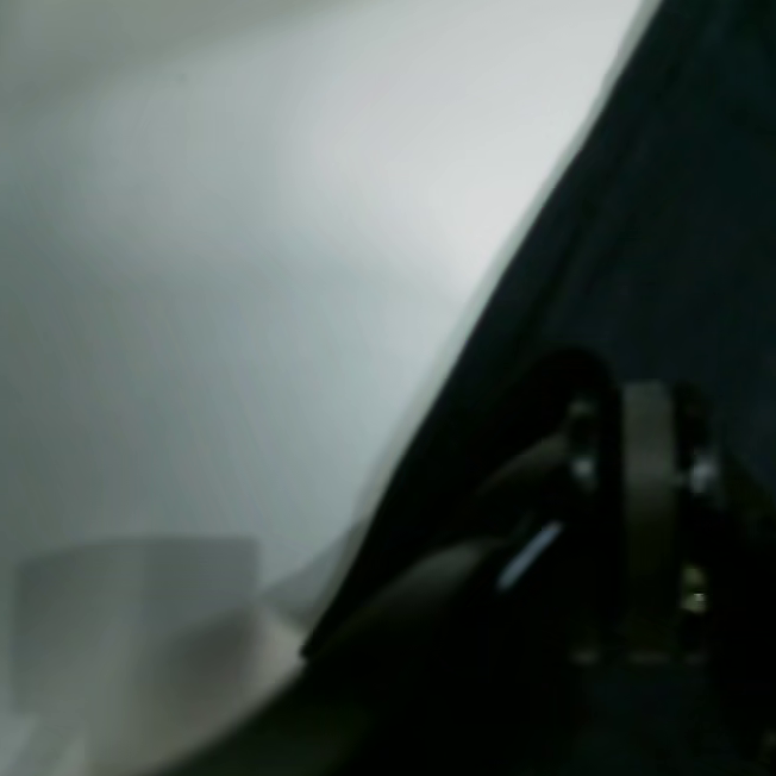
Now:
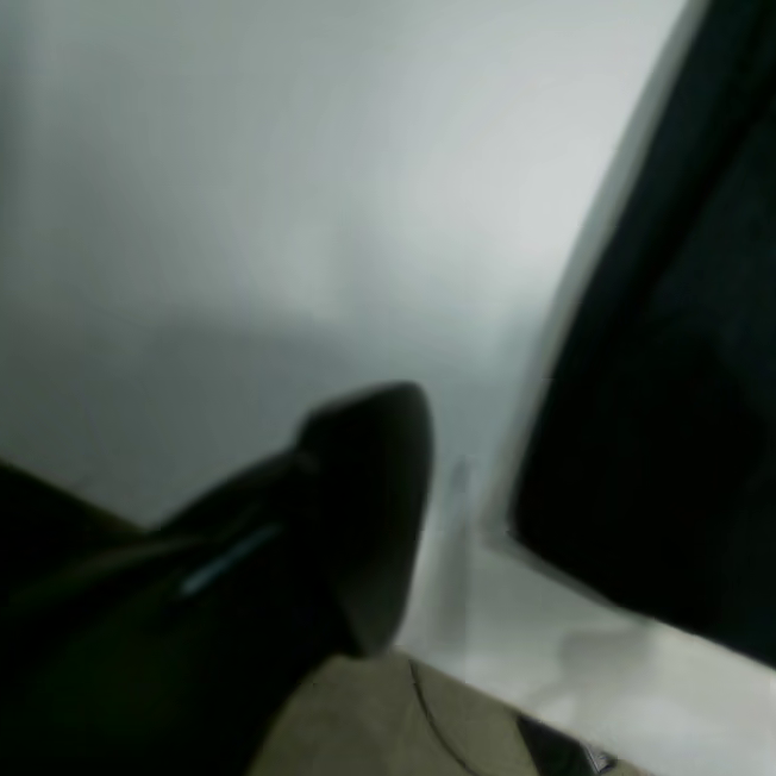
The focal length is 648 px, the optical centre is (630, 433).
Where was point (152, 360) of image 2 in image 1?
out of view
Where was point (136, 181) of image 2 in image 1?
out of view
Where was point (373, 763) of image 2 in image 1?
out of view
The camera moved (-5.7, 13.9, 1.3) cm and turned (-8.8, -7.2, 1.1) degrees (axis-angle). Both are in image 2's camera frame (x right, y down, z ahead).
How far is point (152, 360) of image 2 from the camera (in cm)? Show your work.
Match in image 1: out of view, so can't triangulate
Depth ≈ 15.0 cm
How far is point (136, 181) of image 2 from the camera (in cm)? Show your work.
Match in image 1: out of view, so can't triangulate
Depth ≈ 15.4 cm
